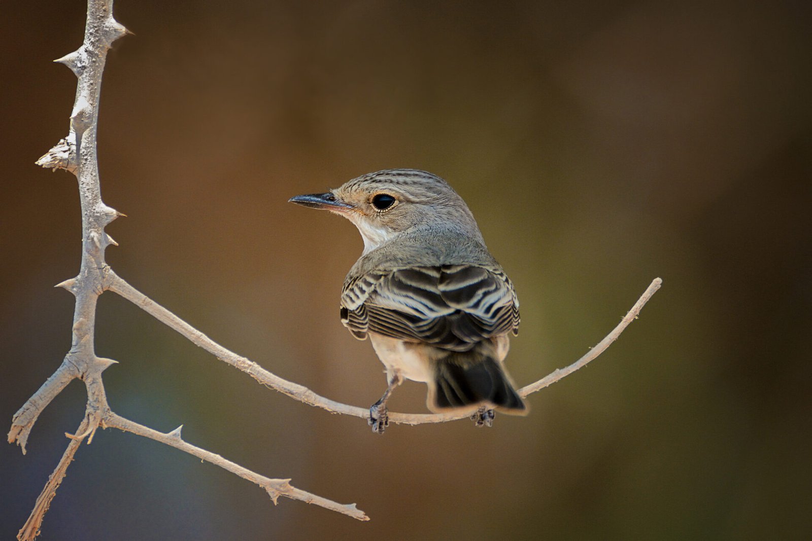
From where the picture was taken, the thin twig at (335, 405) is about 9.5 inches away.
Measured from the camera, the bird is 10.7 inches away.
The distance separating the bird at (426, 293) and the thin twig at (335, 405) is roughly 1.7 inches.
